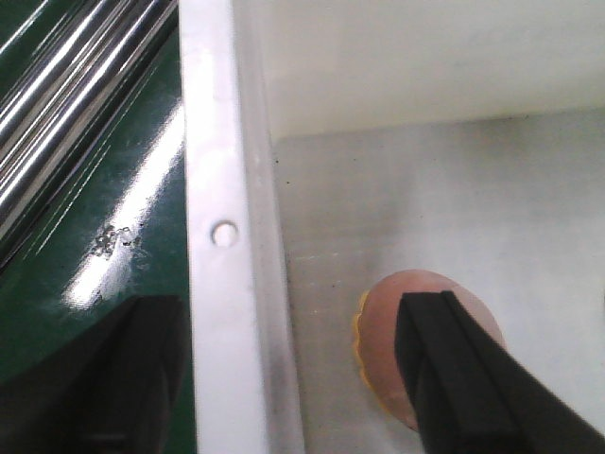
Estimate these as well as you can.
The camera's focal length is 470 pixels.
Does the spot at pixel <533, 42> or the spot at pixel <265, 354> sit farther from the camera? Answer: the spot at pixel <533, 42>
Depth-wise, how much farther is the spot at pixel <468, 140> than the spot at pixel <277, 106>, in cm? Round it. Spell it out. Answer: five centimetres
Find the distance between the spot at pixel <425, 410> and the spot at pixel <468, 140>. In cm, please. Round it. Spell it out. Answer: twenty-eight centimetres
How far is it from the spot at pixel <533, 42> over to the spot at pixel <315, 29>, in cm? Round it. Spell it out. Answer: twelve centimetres
